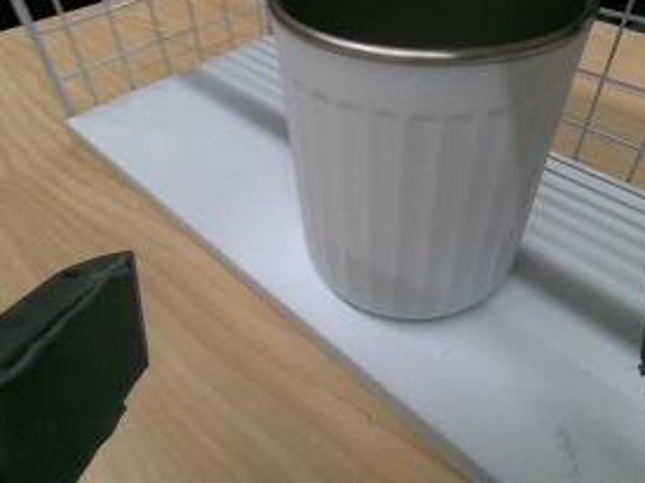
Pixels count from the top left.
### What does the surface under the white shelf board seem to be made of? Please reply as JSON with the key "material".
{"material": "wood or wood-look laminate"}

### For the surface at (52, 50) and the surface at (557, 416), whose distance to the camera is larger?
The surface at (52, 50), it's more distant.

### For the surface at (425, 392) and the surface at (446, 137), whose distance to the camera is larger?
The surface at (425, 392) is further.

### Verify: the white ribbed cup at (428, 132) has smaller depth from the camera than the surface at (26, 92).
Yes.

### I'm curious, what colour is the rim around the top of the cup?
Shiny silver

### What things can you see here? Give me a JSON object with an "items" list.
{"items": ["white ribbed cup with a metal rim", "white board", "wire grid", "wood-grain surface", "dark gripper finger"]}

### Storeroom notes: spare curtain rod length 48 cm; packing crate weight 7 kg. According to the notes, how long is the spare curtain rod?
48 cm

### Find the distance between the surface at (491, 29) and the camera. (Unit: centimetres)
Roughly 16.4cm from the viewpoint.

